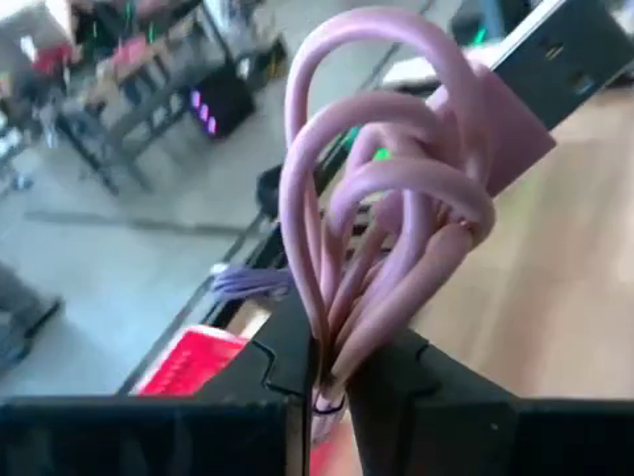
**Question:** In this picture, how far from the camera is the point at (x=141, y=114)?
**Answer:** Close to 3.4 m.

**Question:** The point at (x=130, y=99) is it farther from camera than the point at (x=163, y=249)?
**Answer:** yep

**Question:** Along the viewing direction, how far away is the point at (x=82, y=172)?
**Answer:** Close to 4.0 m.

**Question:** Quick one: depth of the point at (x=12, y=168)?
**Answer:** I'd say 3.7 m.

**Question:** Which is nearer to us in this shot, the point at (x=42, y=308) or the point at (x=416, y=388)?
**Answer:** The point at (x=416, y=388) sits closer.

